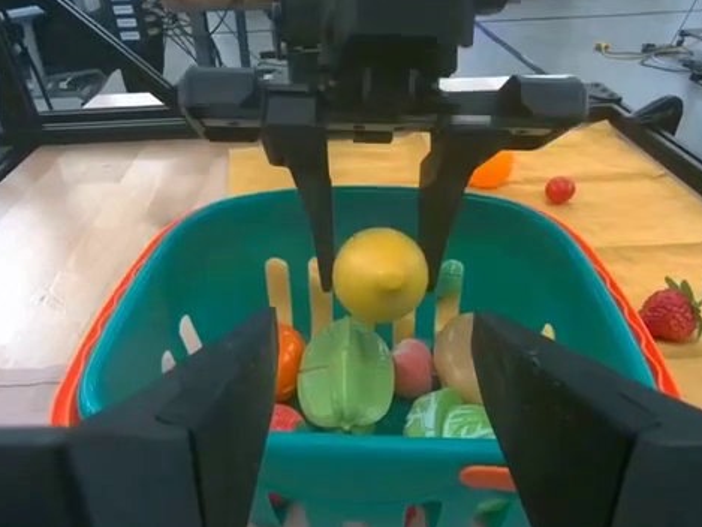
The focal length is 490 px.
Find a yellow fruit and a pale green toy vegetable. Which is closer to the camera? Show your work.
Yellow fruit: pixel (380, 271), depth ≈ 21.1 cm
Pale green toy vegetable: pixel (348, 372), depth ≈ 24.9 cm
Compare the depths: 21.1 < 24.9
Closer: yellow fruit
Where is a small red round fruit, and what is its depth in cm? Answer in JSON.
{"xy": [560, 187], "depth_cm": 44.5}
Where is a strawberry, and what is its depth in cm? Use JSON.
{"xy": [669, 312], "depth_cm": 31.1}
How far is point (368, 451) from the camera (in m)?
0.148
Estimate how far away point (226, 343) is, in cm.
8.8
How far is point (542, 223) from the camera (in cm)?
25.9
